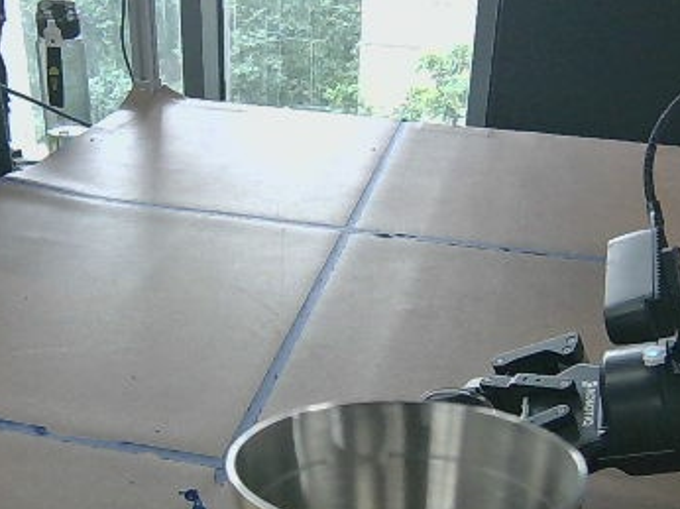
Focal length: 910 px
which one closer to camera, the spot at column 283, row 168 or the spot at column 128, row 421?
The spot at column 128, row 421, I think.
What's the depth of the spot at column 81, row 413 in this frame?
The spot at column 81, row 413 sits about 64.9 centimetres away.
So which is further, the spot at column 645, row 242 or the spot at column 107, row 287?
The spot at column 107, row 287 lies farther out.
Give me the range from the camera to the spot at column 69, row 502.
I'd estimate 56.5 centimetres.
